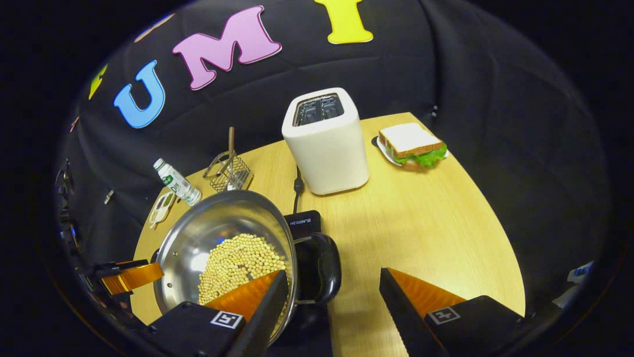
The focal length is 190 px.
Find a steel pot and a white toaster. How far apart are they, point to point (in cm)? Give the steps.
Steel pot: pixel (202, 241), depth ≈ 26.2 cm
White toaster: pixel (324, 142), depth ≈ 27.0 cm
Difference across the image ≈ 28.4 cm
Depth difference = 27.0 - 26.2 = 0.8 cm
Straight-line distance = √(difference across the image² + depth difference²) = √(28.4² + 0.8²) = 28.4 cm
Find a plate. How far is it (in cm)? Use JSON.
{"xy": [385, 152], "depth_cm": 39.0}
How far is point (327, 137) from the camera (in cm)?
26.5
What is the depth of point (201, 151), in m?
0.664
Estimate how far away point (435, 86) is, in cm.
61.0
